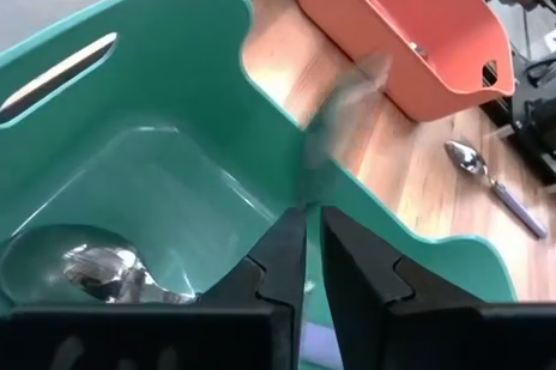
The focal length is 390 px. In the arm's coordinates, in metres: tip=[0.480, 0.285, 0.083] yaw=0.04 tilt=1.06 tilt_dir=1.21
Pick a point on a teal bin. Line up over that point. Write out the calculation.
Teal bin: at (149, 153)
Where the gripper would land: (193, 293)
Offset right in the image ~ -0.032 m
Offset up in the image ~ 0.058 m
Image right, in the arm's axes = (cos(yaw), sin(yaw)) = (cos(0.04), sin(0.04)) = (0.999, 0.040)
Image up, in the arm's axes = (-sin(yaw), cos(yaw)) = (-0.040, 0.999)
Move = offset right * image right + offset up * image up = -0.032 * (0.999, 0.040) + 0.058 * (-0.040, 0.999) = (-0.034, 0.057) m
New position = tip + move = (0.480, 0.285) + (-0.034, 0.057) = (0.446, 0.342) m
Length of the move = sqrt((-0.034)**2 + 0.057**2) = 0.066 m
Lined up already (within 0.02 m)? 0.066 >= 0.02, so no
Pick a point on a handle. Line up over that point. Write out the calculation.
Handle: at (511, 201)
Where the gripper would land: (193, 293)
Offset right in the image ~ 0.337 m
Offset up in the image ~ 0.140 m
Image right, in the arm's axes = (cos(yaw), sin(yaw)) = (cos(0.04), sin(0.04)) = (0.999, 0.040)
Image up, in the arm's axes = (-sin(yaw), cos(yaw)) = (-0.040, 0.999)
Move = offset right * image right + offset up * image up = 0.337 * (0.999, 0.040) + 0.140 * (-0.040, 0.999) = (0.331, 0.153) m
New position = tip + move = (0.480, 0.285) + (0.331, 0.153) = (0.811, 0.438) m
Length of the move = sqrt(0.331**2 + 0.153**2) = 0.365 m
Lined up already (within 0.02 m)? 0.365 >= 0.02, so no
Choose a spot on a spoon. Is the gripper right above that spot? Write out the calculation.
Spoon: at (465, 156)
Where the gripper would land: (193, 293)
Offset right in the image ~ 0.268 m
Offset up in the image ~ 0.170 m
Image right, in the arm's axes = (cos(yaw), sin(yaw)) = (cos(0.04), sin(0.04)) = (0.999, 0.040)
Image up, in the arm's axes = (-sin(yaw), cos(yaw)) = (-0.040, 0.999)
Move = offset right * image right + offset up * image up = 0.268 * (0.999, 0.040) + 0.170 * (-0.040, 0.999) = (0.261, 0.181) m
New position = tip + move = (0.480, 0.285) + (0.261, 0.181) = (0.741, 0.466) m
Length of the move = sqrt(0.261**2 + 0.181**2) = 0.318 m
Lined up (within 0.02 m)? 0.318 >= 0.02, so no
